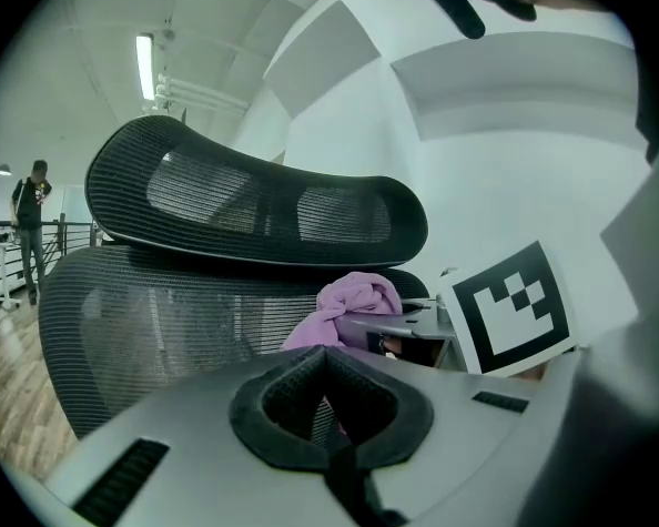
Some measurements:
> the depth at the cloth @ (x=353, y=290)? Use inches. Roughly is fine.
7 inches
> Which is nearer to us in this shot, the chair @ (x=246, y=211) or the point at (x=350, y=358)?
the point at (x=350, y=358)
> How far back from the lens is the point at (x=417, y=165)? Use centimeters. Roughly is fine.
37 centimeters
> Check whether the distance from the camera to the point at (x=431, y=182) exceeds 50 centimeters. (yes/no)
no
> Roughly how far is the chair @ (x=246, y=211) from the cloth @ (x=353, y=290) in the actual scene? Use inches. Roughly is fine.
5 inches
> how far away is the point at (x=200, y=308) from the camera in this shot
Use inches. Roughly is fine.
5 inches
